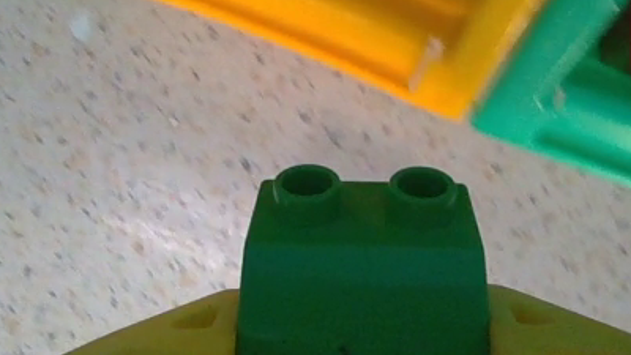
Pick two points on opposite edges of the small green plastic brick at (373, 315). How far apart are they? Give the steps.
Actual size: about 3.1 cm
Edges: (238, 315), (488, 315)
Size in pixels = 488 - 238 = 250 px
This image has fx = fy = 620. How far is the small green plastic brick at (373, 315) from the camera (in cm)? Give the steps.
Depth = focal length * actual size / size in pixels = 620 * 3.1 / 250 = 7.7 cm
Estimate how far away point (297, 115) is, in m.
0.202
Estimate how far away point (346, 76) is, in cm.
19.6
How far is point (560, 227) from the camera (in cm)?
19.5
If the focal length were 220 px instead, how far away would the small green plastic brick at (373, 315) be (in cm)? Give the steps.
Depth = focal length * actual size / size in pixels = 220 * 3.1 / 250 = 2.7 cm
